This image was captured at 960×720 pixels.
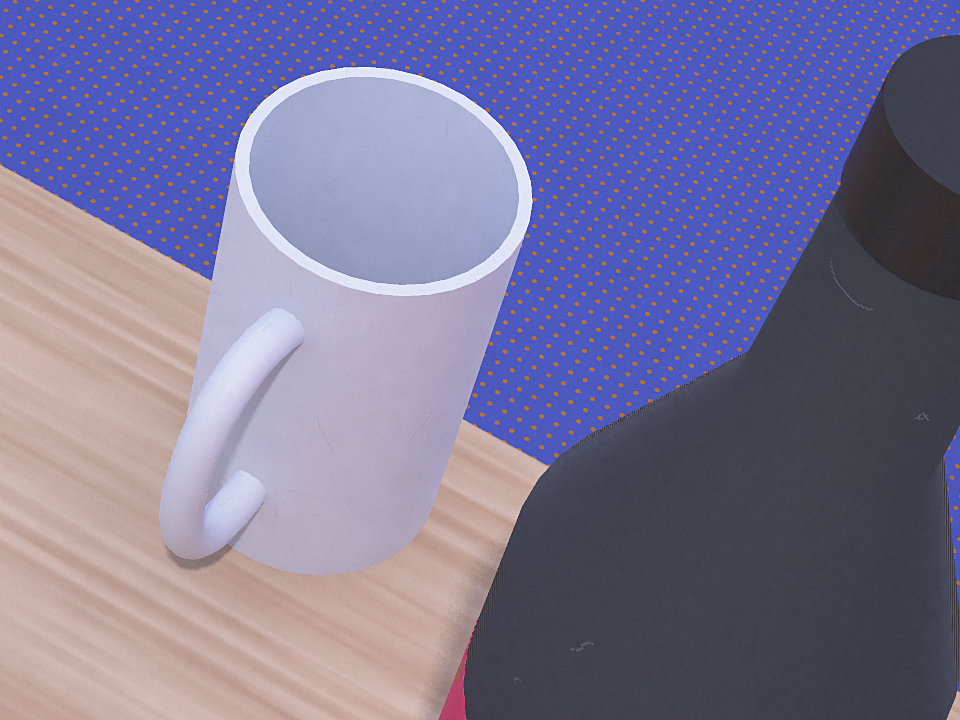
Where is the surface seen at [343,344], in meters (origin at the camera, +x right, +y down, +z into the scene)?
(-0.030, -0.003, 0.529)

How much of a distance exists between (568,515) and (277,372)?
17.6 centimetres

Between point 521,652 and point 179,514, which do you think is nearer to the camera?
point 521,652

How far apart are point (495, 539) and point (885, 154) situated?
0.328m

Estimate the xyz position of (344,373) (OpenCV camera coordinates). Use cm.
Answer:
(-3.0, 0.3, 53.6)

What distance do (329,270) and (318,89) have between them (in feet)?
0.177

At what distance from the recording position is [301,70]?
1.865 metres

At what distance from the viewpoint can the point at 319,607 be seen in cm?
59.6

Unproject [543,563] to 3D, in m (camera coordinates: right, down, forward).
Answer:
(0.010, 0.032, 0.380)

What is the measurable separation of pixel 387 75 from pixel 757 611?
0.231 m

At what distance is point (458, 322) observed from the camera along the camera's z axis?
1.744 feet

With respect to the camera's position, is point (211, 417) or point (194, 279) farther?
point (194, 279)

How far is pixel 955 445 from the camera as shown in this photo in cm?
177.3

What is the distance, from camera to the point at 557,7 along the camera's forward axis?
1.965m

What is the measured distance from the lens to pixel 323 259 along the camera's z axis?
0.602 m

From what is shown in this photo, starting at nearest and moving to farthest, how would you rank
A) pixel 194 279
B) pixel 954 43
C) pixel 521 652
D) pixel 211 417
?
pixel 954 43 < pixel 521 652 < pixel 211 417 < pixel 194 279

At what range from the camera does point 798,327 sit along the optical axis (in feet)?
1.082

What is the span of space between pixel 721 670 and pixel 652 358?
4.620 ft

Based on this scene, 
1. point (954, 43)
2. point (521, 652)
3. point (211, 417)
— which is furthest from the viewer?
point (211, 417)

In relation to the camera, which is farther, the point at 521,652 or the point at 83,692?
the point at 83,692

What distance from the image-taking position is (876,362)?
1.055ft

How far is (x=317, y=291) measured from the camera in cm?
51.8

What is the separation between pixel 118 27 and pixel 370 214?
1307 mm
